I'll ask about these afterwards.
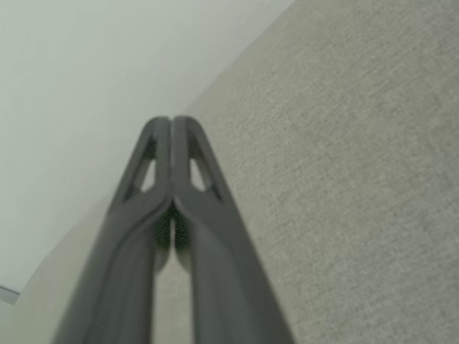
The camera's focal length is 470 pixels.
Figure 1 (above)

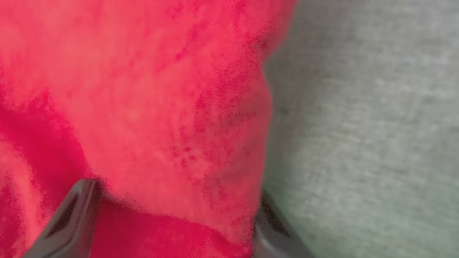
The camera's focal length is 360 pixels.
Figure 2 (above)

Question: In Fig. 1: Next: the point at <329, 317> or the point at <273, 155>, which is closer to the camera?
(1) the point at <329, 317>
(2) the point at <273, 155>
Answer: 1

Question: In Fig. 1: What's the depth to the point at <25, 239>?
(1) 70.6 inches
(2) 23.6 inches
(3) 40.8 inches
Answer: 3

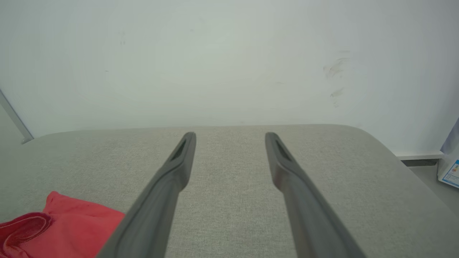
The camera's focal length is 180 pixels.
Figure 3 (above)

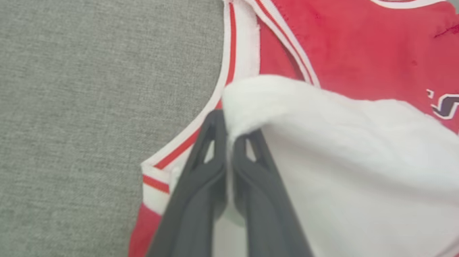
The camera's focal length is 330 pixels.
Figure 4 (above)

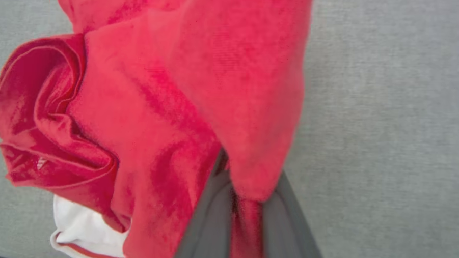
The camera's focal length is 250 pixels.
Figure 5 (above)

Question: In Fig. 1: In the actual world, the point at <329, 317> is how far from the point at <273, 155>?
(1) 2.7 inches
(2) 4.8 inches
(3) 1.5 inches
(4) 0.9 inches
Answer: 2

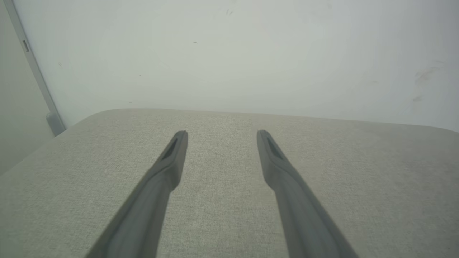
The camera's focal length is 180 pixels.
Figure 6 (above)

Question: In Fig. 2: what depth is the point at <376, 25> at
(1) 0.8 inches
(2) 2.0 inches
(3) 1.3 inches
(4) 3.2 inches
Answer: 4

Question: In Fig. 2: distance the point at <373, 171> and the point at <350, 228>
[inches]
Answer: 0.5 inches.

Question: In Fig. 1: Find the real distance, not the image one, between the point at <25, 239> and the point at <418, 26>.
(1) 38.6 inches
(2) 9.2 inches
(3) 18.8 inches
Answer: 1

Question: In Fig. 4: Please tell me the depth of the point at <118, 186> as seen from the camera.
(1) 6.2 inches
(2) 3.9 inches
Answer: 1

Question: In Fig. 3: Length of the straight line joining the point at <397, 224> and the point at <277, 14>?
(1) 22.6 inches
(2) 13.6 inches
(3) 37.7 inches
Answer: 1

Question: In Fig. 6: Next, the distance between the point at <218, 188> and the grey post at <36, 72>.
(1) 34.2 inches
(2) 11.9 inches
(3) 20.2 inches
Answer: 1

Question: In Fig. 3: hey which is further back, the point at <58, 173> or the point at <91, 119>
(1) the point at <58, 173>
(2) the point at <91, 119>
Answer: 2

